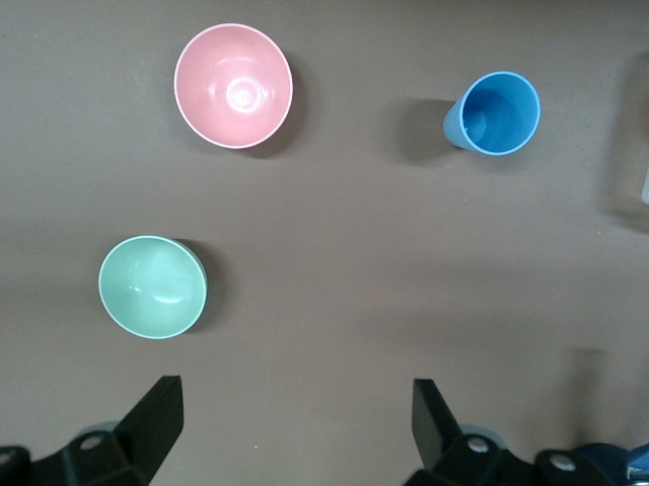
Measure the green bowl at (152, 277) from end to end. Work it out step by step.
Physical span ≈ 13.1 cm
Edge pixels: (98, 287), (206, 287)
Span in pixels = 206 - 98 = 108 px
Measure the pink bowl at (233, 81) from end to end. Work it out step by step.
Physical span ≈ 13.3 cm
Edge pixels: (189, 42), (276, 128)
Span in pixels = √((276 - 189)² + (128 - 42)²) = 122 px
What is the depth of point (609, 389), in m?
0.559
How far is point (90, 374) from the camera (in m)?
0.567
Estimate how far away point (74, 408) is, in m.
0.577
